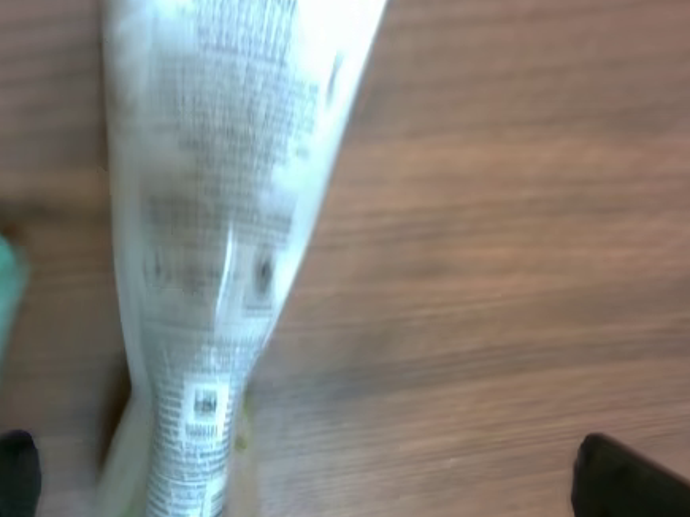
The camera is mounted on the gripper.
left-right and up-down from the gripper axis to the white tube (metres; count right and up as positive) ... (-0.01, 0.06)
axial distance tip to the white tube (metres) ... 0.05
